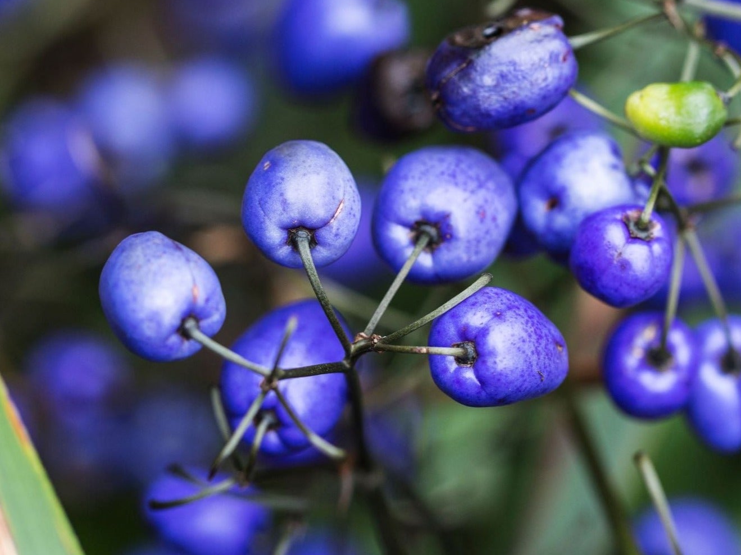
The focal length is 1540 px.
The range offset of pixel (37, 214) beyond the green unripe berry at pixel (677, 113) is 6.0 cm.
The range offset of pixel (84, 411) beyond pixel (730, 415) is 4.0 cm.
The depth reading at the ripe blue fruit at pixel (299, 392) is 11.8 cm.
